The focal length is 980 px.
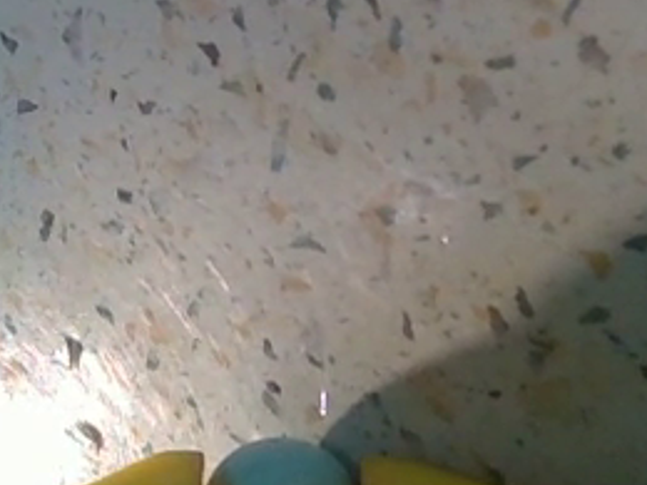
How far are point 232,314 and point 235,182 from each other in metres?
0.014

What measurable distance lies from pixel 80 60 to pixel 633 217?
0.197 ft

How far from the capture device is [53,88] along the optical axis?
0.107 m

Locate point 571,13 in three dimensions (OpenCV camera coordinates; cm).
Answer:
(1.8, -1.7, 7.1)

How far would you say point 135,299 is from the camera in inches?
4.30

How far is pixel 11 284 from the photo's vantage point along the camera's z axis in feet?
0.402

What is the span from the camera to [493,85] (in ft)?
0.250

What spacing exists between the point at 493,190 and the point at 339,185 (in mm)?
15

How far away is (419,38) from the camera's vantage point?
79 millimetres

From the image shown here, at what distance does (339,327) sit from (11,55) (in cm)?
5.1

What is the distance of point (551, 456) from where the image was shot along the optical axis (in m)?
0.084

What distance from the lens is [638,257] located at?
7.4 cm

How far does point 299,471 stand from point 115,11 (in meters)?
0.049

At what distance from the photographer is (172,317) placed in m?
0.107

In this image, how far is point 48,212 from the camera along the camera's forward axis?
0.374 ft

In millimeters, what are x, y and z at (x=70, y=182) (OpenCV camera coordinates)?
(-29, -7, 110)

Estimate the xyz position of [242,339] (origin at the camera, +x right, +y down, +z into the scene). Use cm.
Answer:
(-0.8, 1.0, 10.1)

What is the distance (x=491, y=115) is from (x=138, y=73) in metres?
0.039
